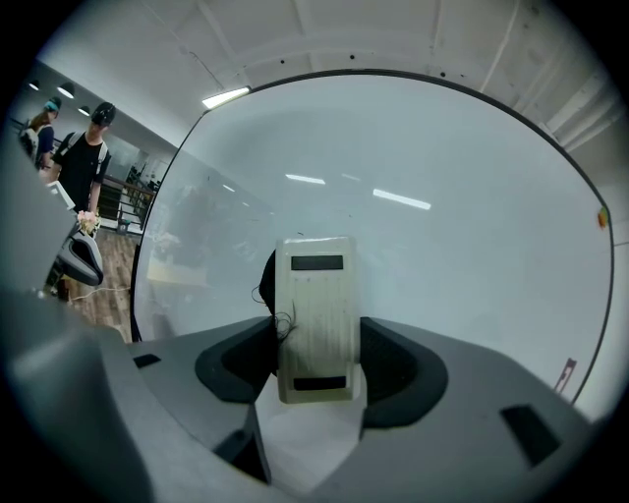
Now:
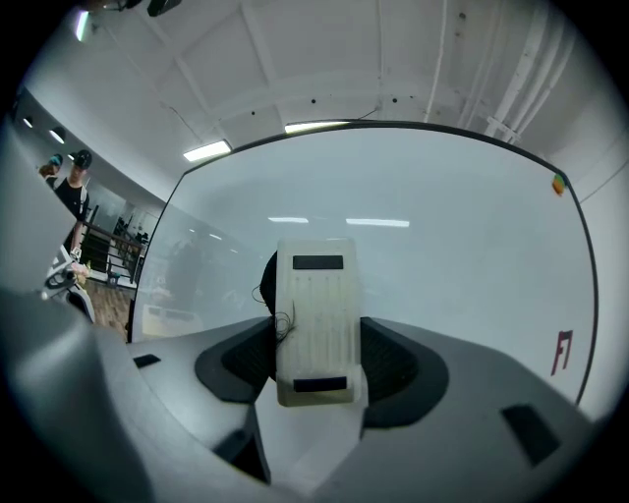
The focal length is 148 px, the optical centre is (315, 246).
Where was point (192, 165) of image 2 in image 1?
[208, 110]
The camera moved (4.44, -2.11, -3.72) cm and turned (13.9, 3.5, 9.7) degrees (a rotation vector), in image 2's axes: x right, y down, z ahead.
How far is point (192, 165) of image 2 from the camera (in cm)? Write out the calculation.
In image 1: (208, 110)
Lens distortion: too large to triangulate
Depth ≈ 294.5 cm
